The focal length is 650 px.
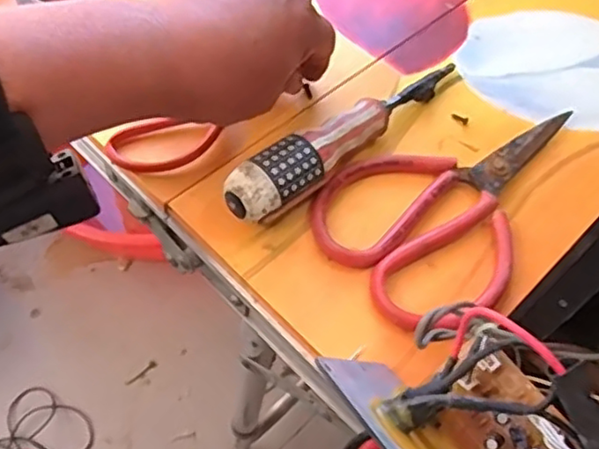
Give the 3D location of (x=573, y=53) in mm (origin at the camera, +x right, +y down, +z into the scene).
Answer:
(189, -118, 454)

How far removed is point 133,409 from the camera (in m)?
0.845

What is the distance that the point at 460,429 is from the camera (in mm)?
286

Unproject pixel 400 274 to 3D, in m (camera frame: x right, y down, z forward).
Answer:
(0.054, 0.027, 0.353)

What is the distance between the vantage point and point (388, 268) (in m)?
0.346

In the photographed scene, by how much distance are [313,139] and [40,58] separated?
0.494ft

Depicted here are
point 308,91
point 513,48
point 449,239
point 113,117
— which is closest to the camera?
point 113,117

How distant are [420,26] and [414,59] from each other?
0.032 meters

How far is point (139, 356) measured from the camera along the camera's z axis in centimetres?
88.1

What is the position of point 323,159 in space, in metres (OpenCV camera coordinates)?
(0.013, -0.035, 0.351)

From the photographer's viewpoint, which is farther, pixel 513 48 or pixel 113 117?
pixel 513 48

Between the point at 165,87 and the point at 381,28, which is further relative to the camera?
the point at 381,28

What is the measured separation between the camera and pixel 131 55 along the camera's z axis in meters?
0.269

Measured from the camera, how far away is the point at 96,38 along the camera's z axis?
266mm

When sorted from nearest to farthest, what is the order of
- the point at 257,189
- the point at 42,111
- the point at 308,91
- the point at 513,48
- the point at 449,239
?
the point at 42,111, the point at 257,189, the point at 449,239, the point at 308,91, the point at 513,48

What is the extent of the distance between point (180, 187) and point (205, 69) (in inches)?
3.62

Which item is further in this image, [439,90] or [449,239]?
[439,90]

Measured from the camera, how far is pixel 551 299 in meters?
0.269

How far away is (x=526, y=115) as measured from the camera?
0.427 m

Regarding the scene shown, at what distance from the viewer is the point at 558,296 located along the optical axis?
0.876 feet

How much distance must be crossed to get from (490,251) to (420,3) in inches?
8.17

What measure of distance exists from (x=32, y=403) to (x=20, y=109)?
0.677m

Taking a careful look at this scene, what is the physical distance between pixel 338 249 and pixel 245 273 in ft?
0.169
